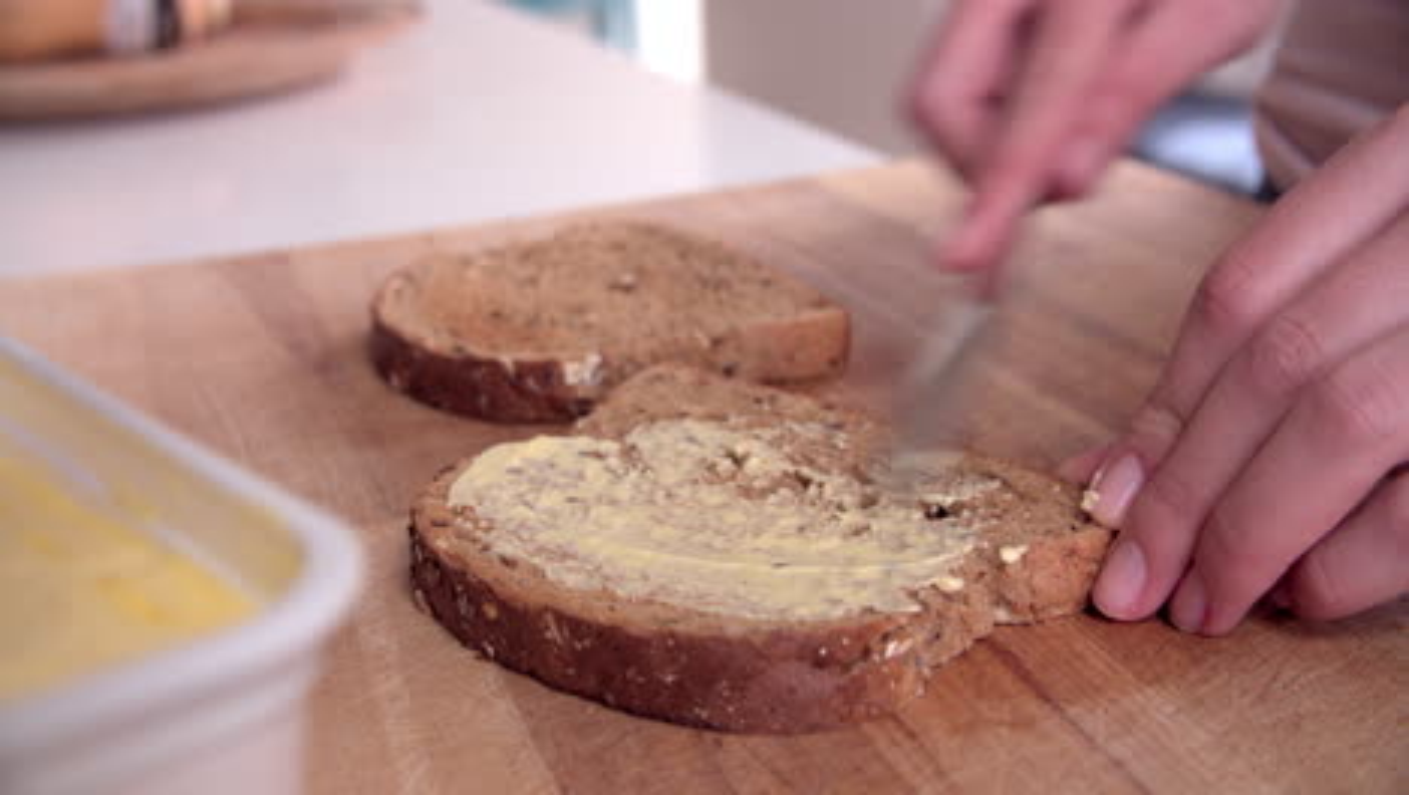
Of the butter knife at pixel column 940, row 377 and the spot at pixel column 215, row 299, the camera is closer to the butter knife at pixel column 940, row 377.
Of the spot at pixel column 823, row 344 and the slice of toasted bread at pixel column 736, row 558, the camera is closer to the slice of toasted bread at pixel column 736, row 558.
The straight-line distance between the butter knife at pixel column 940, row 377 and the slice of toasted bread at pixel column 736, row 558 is 8 cm.
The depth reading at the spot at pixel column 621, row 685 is 40 cm.
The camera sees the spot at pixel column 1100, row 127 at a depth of 44 cm.
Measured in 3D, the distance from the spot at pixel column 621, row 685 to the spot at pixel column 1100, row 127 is 14 cm.
